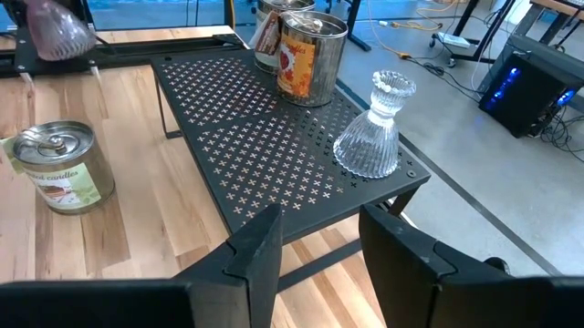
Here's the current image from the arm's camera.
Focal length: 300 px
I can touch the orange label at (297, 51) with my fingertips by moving 12 mm left, 57 mm up and 250 mm forward.
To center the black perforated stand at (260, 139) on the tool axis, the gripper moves 50 mm left and 29 mm down.
